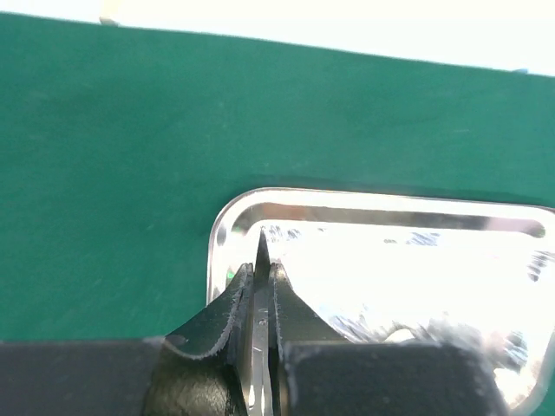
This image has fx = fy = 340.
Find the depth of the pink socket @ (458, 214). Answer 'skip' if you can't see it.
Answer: skip
